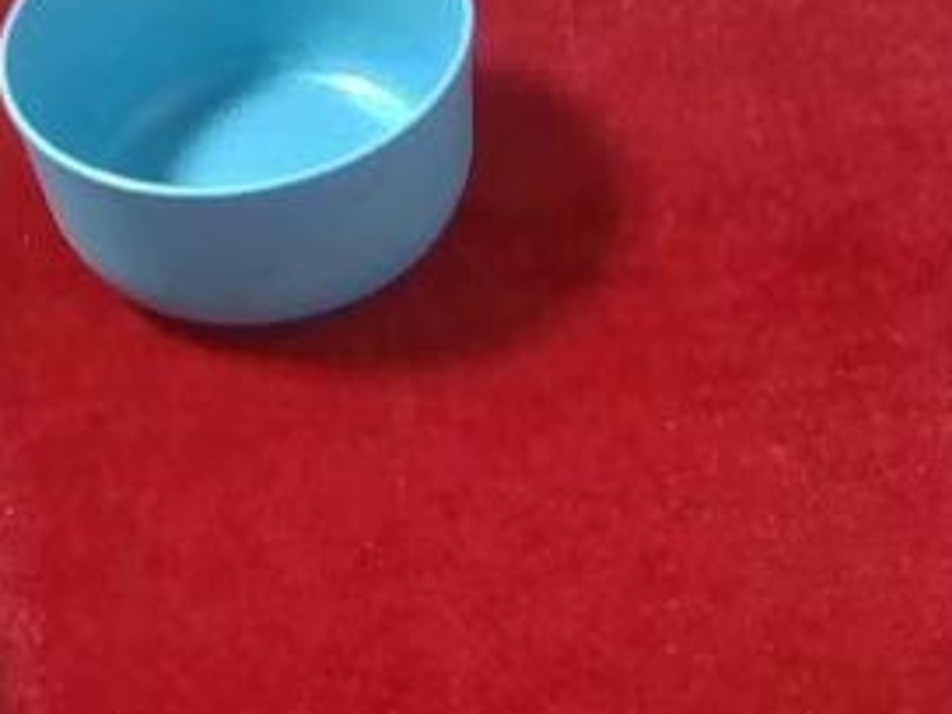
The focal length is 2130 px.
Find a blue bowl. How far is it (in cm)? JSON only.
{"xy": [232, 71], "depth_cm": 57.2}
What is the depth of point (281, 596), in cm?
46.7
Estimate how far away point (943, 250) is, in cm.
52.5
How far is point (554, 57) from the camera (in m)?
0.583
